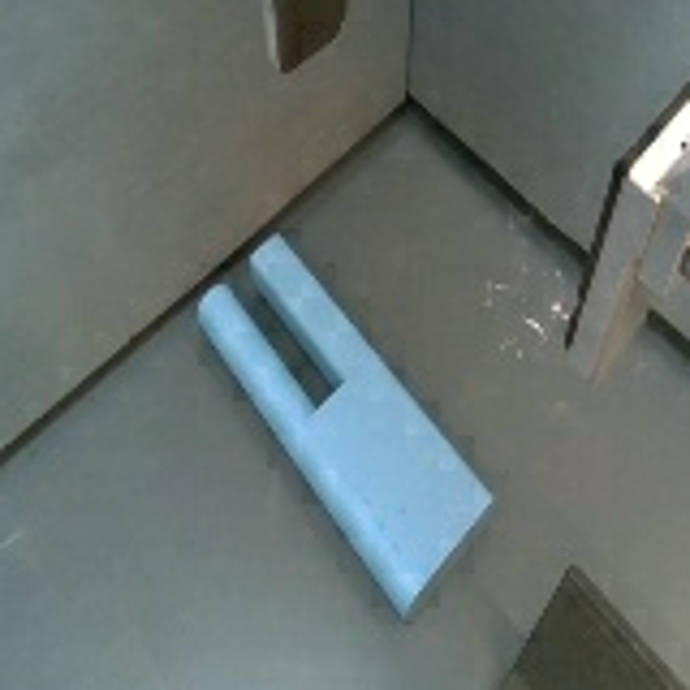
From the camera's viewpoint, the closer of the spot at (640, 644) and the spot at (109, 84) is the spot at (640, 644).
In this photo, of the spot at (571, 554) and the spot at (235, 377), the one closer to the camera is the spot at (571, 554).
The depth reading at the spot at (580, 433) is 30.9 centimeters.
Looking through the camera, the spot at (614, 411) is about 31.3 centimeters away.
